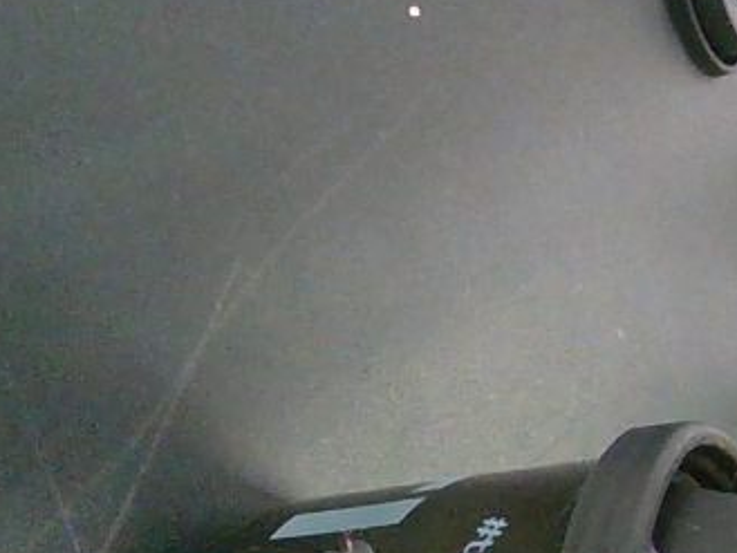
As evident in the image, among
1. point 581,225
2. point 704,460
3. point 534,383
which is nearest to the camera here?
point 704,460

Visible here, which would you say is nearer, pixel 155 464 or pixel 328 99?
pixel 155 464

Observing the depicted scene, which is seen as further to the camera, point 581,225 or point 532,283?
point 581,225

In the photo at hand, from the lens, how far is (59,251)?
0.161 metres

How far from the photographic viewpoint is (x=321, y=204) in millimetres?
209

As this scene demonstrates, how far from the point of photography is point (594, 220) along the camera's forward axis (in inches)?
12.07

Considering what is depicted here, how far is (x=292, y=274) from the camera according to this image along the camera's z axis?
7.85 inches

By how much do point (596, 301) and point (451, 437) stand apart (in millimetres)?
96

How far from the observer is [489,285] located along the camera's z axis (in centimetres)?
25.4

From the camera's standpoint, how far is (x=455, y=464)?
232mm

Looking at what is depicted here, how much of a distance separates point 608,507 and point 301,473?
99 millimetres

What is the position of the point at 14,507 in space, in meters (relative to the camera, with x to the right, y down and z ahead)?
(-0.056, 0.037, 0.149)

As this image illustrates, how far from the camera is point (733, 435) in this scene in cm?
38.0

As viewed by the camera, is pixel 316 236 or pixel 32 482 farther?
pixel 316 236

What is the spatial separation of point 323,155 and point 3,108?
7.4 centimetres

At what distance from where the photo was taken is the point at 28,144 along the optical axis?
160 mm

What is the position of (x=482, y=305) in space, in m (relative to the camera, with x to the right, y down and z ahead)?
(0.033, 0.008, 0.250)

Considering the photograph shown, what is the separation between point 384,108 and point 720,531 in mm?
150

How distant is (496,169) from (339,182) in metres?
0.069

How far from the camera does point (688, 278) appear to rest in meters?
0.365

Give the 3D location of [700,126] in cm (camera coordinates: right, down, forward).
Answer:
(15.5, -7.1, 39.7)

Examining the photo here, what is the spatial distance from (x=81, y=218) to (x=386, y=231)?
0.081m

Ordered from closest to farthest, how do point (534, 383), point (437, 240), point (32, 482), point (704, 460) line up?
point (704, 460) → point (32, 482) → point (437, 240) → point (534, 383)
